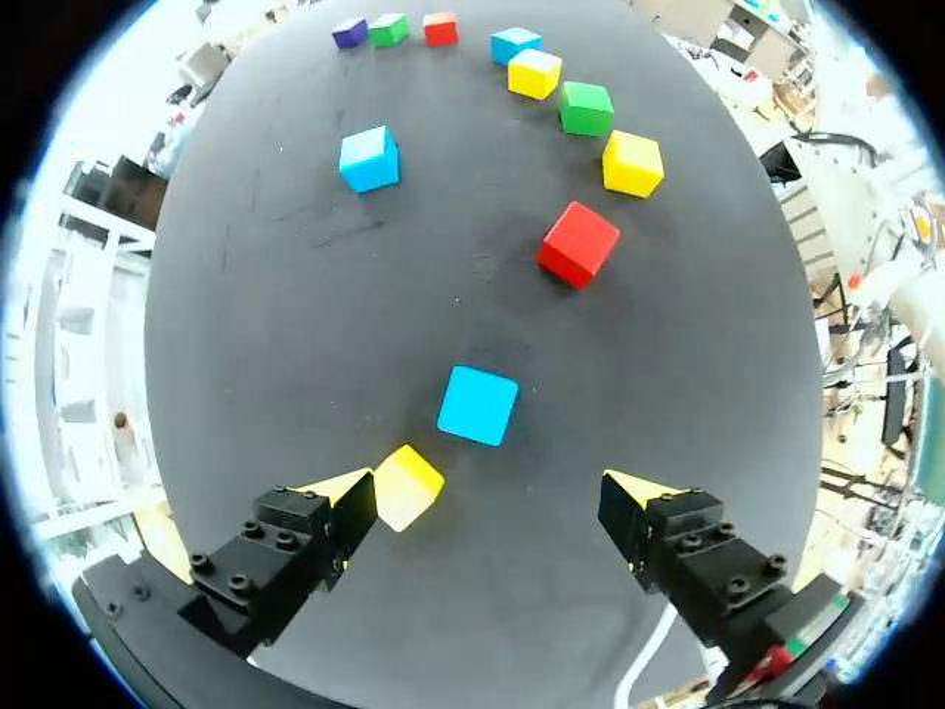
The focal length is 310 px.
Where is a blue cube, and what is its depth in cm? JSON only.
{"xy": [480, 398], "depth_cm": 13.7}
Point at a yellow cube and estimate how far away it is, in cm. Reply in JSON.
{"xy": [631, 155], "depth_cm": 13.8}
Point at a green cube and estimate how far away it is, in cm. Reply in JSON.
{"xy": [585, 110], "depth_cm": 14.4}
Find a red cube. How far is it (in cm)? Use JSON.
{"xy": [582, 237], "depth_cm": 13.9}
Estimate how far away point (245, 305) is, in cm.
17.8
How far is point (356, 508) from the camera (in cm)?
9.0
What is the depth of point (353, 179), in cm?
15.9
